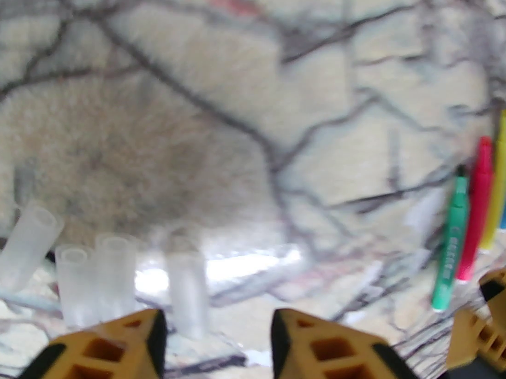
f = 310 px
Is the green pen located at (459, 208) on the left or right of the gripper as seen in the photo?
right
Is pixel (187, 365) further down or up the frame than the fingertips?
down
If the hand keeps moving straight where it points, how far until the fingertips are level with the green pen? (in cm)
about 4.9 cm
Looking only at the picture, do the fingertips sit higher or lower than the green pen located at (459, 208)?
lower
